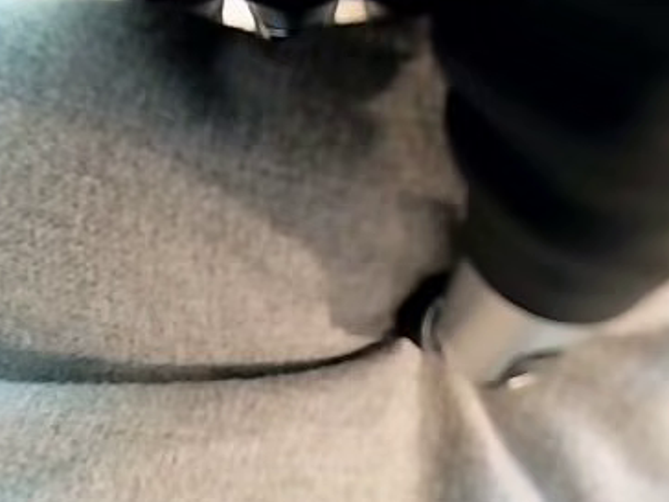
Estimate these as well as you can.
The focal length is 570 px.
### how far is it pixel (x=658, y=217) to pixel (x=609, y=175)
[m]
0.009m

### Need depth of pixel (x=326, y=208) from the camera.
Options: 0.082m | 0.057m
0.082m

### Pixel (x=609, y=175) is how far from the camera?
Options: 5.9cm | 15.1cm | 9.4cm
5.9cm

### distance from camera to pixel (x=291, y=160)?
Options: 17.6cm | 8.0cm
8.0cm

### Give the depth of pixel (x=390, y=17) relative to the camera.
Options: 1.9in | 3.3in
3.3in

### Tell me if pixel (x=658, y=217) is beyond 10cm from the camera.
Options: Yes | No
No

